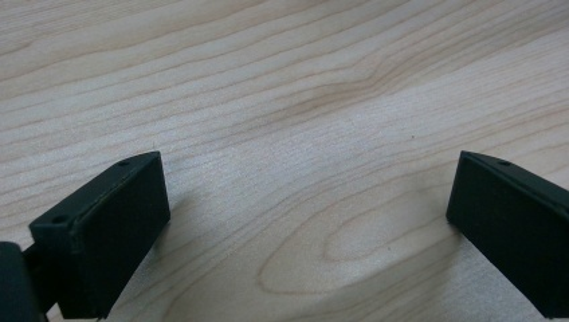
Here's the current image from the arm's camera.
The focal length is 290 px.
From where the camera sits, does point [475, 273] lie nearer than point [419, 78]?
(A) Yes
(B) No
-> (A) Yes
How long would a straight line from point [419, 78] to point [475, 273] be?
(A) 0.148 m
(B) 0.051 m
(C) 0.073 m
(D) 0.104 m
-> (D) 0.104 m
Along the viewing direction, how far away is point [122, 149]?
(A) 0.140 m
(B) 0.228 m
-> (A) 0.140 m
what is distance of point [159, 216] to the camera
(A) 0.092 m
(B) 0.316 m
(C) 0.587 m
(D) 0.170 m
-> (A) 0.092 m
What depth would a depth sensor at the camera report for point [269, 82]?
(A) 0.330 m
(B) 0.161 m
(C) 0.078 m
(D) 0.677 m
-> (B) 0.161 m
